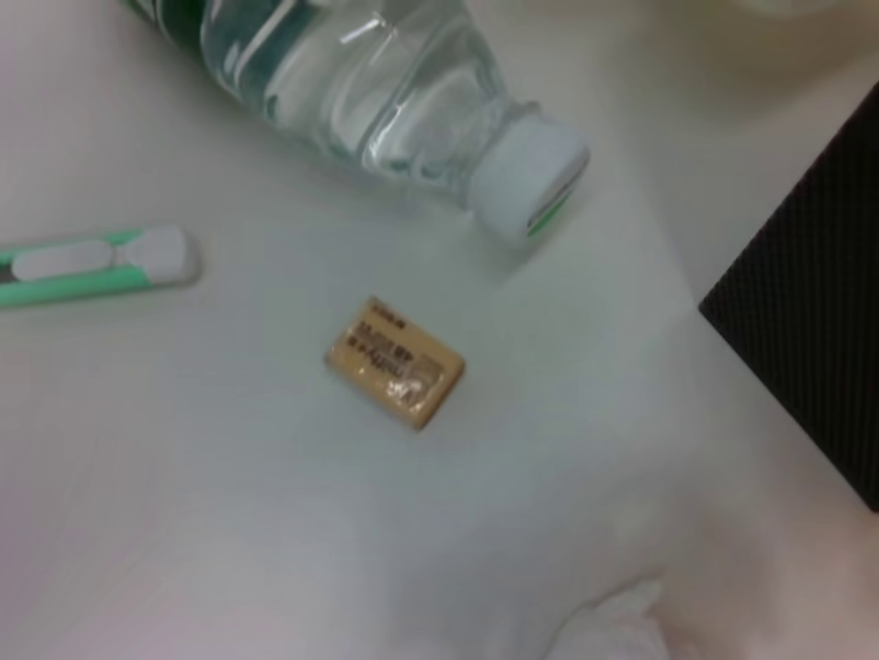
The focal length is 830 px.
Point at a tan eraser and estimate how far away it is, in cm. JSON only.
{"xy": [382, 354], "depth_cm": 21.9}
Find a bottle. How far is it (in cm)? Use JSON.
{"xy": [392, 85], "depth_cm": 20.5}
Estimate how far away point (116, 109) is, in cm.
25.6
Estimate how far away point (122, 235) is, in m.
0.236
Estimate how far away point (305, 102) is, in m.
0.209
